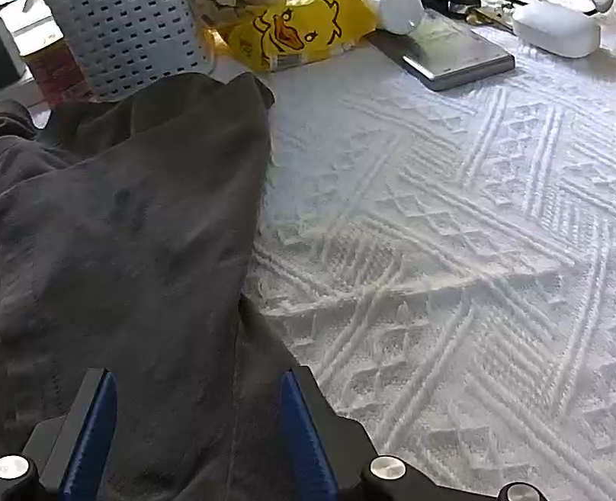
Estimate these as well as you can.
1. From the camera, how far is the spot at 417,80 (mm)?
About 265mm from the camera.
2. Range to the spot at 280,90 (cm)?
I'd say 29cm.
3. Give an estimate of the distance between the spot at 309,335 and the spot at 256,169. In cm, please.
About 8cm, straight-line.
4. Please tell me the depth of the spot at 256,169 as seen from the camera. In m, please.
About 0.21m from the camera.
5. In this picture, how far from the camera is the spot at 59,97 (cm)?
The spot at 59,97 sits about 34cm away.
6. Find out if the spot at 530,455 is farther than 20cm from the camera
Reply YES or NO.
NO
